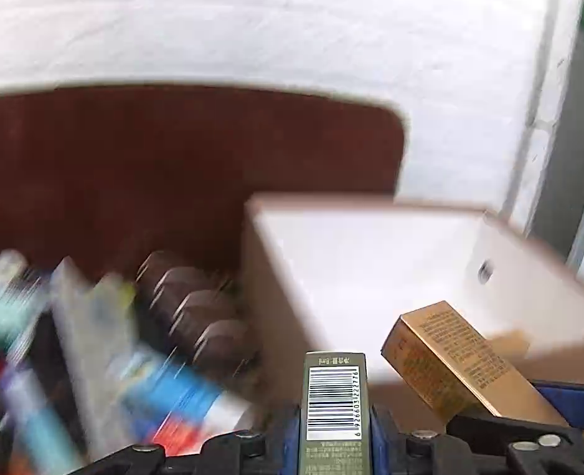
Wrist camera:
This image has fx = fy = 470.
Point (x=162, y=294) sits 41.8 cm from the camera.
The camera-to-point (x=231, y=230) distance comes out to 48.9 cm.
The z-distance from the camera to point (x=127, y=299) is 43.8 cm.
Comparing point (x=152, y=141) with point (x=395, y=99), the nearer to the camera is point (x=152, y=141).
